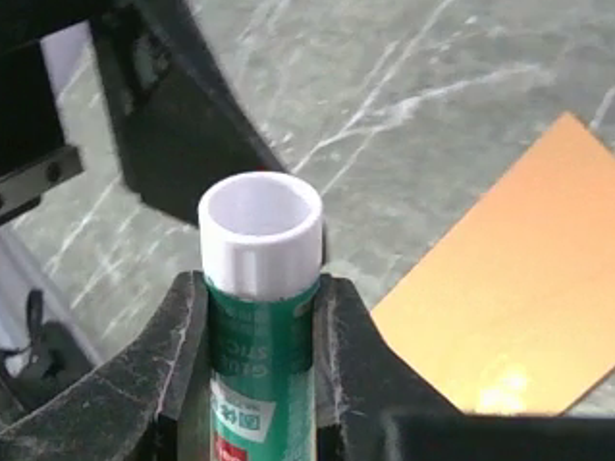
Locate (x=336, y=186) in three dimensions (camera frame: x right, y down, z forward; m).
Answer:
(0.017, -0.027, 0.506)

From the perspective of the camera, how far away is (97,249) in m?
0.669

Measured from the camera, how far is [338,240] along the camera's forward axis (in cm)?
49.5

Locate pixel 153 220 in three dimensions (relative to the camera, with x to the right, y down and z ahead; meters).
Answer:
(-0.116, -0.008, 0.628)

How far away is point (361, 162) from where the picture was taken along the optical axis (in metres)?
0.496

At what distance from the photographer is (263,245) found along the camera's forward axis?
12.4 centimetres

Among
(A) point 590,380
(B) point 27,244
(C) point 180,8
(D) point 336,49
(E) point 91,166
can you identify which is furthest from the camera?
(B) point 27,244

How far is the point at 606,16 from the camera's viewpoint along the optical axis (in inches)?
16.06

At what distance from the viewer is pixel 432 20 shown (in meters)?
0.485

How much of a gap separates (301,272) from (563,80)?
0.326 meters

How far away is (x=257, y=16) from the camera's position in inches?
23.54

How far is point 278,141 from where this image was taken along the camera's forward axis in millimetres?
551

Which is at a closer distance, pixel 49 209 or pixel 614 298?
pixel 614 298

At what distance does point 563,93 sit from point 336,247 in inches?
6.22

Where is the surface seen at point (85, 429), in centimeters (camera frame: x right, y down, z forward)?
(-2.1, 1.9, 8.1)

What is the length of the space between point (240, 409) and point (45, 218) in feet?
2.101

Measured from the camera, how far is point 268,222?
0.133 meters

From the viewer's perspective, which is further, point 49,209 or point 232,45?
point 49,209

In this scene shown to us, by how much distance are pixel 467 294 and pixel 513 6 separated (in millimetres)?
158

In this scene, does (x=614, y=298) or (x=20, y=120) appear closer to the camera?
(x=20, y=120)

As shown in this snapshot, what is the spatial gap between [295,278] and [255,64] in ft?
1.564

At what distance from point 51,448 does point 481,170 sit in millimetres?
383

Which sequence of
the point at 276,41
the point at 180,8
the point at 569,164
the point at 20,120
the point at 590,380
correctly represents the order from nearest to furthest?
1. the point at 180,8
2. the point at 20,120
3. the point at 590,380
4. the point at 569,164
5. the point at 276,41
